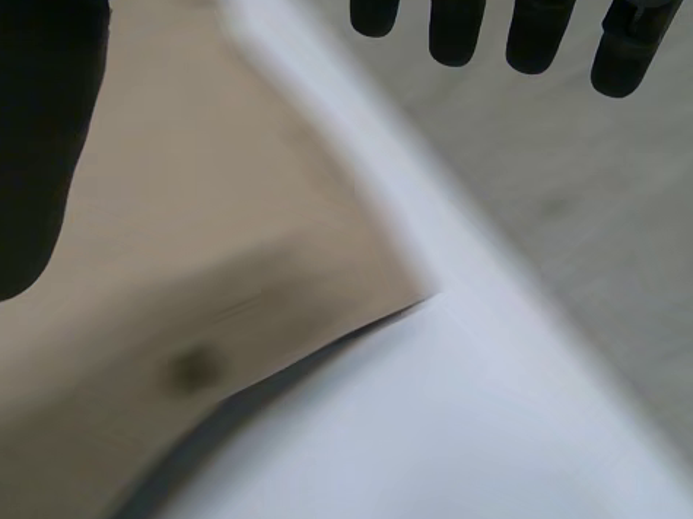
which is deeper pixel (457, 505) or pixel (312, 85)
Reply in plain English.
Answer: For pixel (457, 505) versus pixel (312, 85), the deeper object is pixel (312, 85).
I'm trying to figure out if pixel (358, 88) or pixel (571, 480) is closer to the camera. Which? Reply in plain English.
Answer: Between pixel (358, 88) and pixel (571, 480), the lens is nearest to pixel (571, 480).
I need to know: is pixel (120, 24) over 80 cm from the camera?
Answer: Nope.
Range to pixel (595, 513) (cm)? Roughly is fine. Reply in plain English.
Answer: The distance from the camera to pixel (595, 513) is 41 cm.
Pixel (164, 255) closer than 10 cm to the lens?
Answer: Nope.
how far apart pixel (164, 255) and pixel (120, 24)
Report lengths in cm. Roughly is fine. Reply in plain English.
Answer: The straight-line distance between pixel (164, 255) and pixel (120, 24) is 20 cm.
